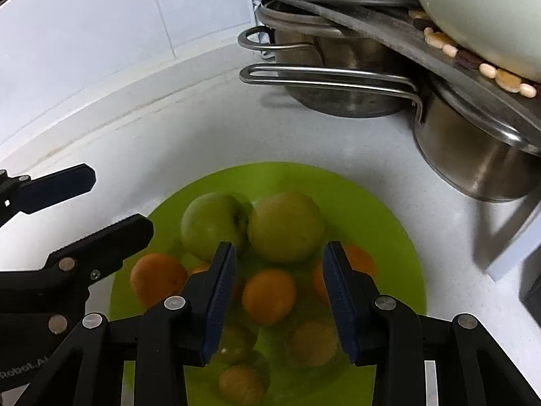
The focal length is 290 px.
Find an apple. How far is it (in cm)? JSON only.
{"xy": [214, 218], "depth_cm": 17.8}
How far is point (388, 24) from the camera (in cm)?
17.0
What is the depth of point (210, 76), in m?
0.398
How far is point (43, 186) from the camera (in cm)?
12.2
